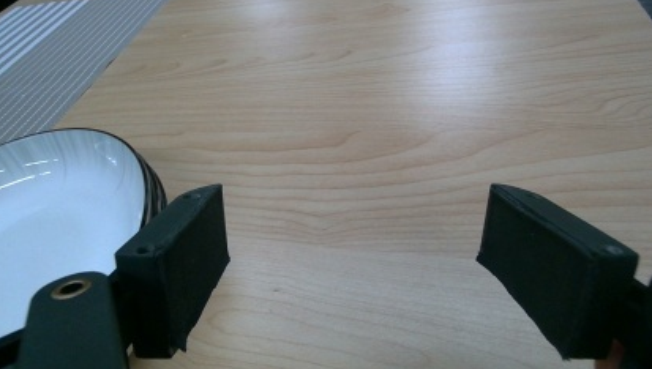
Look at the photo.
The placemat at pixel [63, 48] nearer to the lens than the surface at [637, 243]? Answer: no
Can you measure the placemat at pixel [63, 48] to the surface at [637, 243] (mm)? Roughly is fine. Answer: 553 mm
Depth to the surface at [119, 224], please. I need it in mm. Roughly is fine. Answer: 184 mm
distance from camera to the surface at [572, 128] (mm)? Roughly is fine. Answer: 197 mm
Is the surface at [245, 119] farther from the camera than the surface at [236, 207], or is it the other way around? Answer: the surface at [245, 119]
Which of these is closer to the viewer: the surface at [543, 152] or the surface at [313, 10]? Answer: the surface at [543, 152]
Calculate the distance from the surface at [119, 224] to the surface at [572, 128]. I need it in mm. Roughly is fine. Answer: 260 mm
